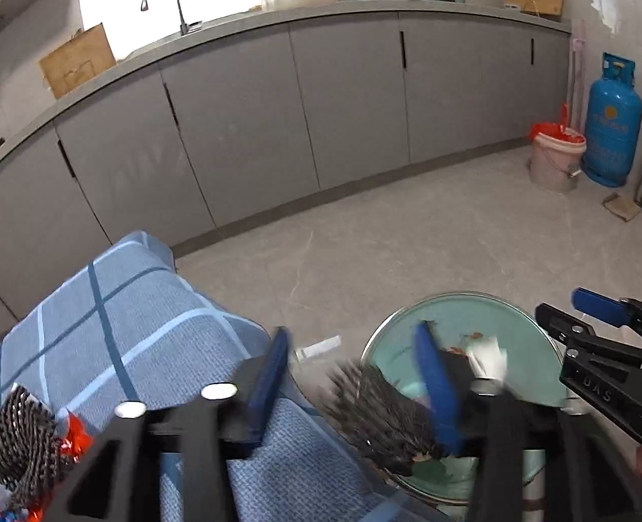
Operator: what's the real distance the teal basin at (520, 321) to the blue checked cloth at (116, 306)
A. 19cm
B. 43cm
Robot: B.
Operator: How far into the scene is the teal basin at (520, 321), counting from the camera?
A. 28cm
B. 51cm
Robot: A.
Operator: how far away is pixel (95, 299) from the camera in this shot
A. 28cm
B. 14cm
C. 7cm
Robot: A.
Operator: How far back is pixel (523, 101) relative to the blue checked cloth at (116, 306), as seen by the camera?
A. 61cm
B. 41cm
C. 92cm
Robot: C.
